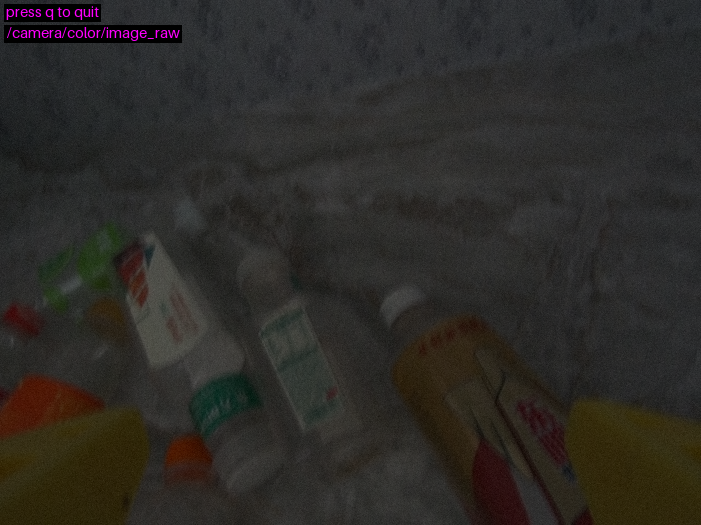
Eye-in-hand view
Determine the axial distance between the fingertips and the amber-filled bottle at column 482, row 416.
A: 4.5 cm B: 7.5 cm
B: 7.5 cm
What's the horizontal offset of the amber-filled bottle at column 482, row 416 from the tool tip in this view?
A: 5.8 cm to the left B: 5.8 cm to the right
B: 5.8 cm to the right
